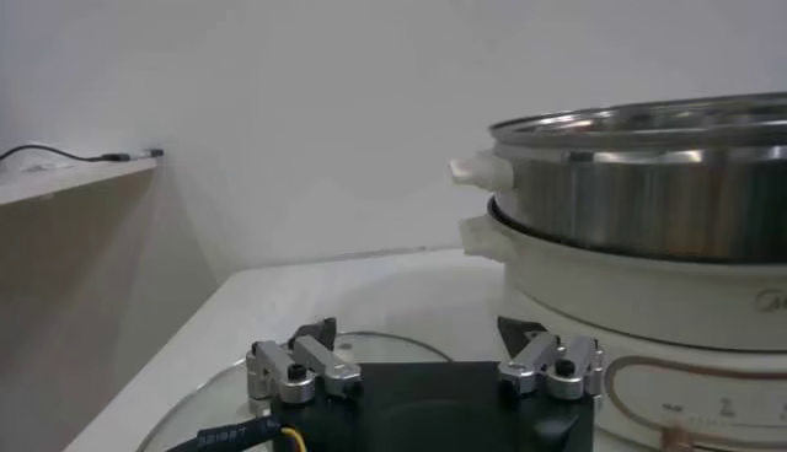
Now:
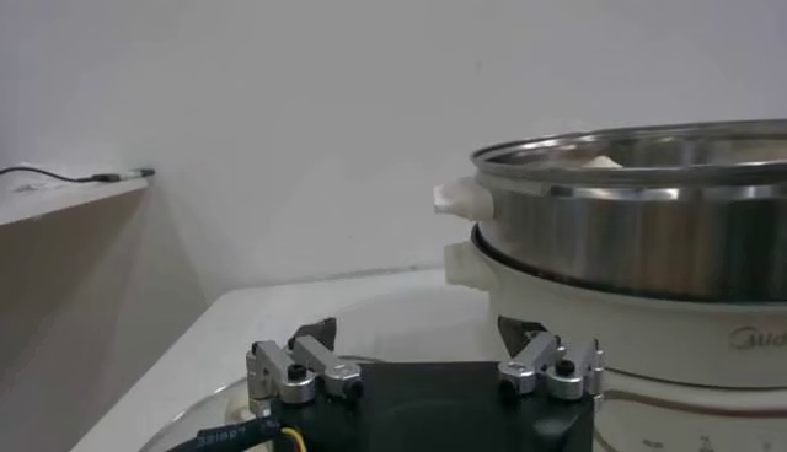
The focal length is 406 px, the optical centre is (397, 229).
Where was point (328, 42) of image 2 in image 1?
[338, 19]
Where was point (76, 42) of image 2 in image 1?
[84, 20]
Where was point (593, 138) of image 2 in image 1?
[610, 113]
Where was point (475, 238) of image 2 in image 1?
[492, 211]
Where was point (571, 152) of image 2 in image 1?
[588, 127]
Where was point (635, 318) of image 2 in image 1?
[656, 283]
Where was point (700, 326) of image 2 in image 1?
[723, 289]
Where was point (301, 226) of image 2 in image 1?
[311, 207]
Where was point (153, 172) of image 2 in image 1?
[162, 152]
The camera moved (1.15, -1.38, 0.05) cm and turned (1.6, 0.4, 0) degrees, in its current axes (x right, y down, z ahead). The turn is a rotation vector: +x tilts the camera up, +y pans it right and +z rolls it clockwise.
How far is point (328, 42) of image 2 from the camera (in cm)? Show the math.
In image 1: (338, 19)
Lens distortion: small
Corrected for the turn = (338, 19) rotated by (-1.6, -0.4, 0) degrees = (336, 33)
Parallax in y = 33 − 42 = -9 px, too small to triangulate
Depth by eye ≈ 59.6 cm
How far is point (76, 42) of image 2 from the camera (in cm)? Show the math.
In image 1: (84, 20)
Lens distortion: small
Corrected for the turn = (84, 20) rotated by (-1.6, -0.4, 0) degrees = (84, 33)
Parallax in y = 33 − 42 = -9 px, too small to triangulate
Depth by eye ≈ 59.9 cm
